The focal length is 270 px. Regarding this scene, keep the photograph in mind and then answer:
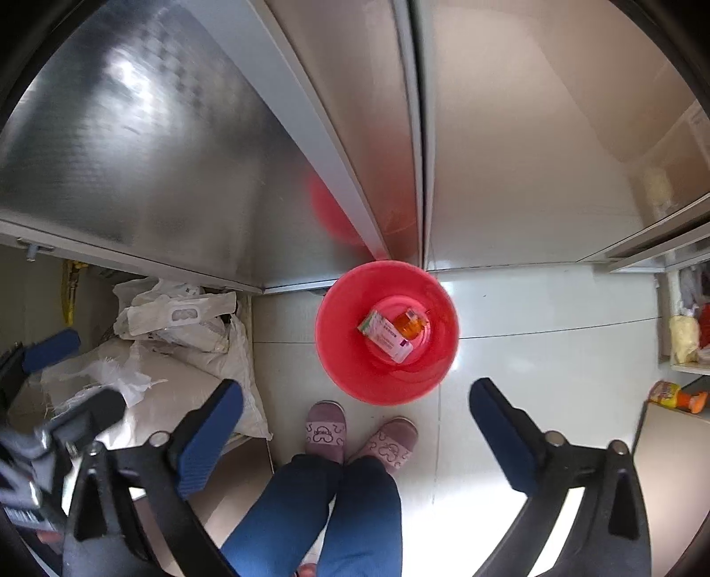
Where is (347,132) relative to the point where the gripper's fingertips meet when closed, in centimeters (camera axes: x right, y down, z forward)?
(-0.8, -13.5, 0.7)

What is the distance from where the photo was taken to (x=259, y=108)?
10.2 cm

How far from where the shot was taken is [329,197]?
21.2 centimetres

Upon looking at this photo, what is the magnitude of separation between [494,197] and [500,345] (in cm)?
42.4

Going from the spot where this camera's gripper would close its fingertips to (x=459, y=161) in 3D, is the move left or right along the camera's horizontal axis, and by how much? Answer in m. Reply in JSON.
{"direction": "right", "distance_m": 0.072}

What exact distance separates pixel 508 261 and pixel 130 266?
683mm

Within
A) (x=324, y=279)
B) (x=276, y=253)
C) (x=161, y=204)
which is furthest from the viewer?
(x=324, y=279)

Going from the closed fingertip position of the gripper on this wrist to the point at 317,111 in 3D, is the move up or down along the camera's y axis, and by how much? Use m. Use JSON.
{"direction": "up", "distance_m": 0.127}

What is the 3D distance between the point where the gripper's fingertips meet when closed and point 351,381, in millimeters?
309

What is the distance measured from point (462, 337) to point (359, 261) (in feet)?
0.98

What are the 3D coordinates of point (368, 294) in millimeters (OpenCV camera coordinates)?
(18, -14, 512)

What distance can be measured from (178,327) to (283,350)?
27.4cm

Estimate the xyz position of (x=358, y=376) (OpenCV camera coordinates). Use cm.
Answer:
(-0.1, 13.0, 45.9)

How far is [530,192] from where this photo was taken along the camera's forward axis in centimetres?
20.5

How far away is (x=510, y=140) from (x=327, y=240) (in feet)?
0.80

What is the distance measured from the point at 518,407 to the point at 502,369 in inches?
4.21

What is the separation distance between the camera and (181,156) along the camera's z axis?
0.12 m

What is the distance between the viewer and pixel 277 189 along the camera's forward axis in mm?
192

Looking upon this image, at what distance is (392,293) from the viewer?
550 mm

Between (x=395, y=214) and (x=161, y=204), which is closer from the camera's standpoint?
(x=161, y=204)

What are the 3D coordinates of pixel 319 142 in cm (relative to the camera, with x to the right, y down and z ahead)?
(-2.1, -8.5, 12.6)

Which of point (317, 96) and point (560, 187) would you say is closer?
point (317, 96)

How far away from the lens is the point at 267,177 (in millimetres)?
171

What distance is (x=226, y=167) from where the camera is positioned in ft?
0.49

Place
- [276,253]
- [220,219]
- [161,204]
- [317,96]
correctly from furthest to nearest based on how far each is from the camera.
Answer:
[276,253], [220,219], [161,204], [317,96]

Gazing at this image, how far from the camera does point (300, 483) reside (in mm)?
400
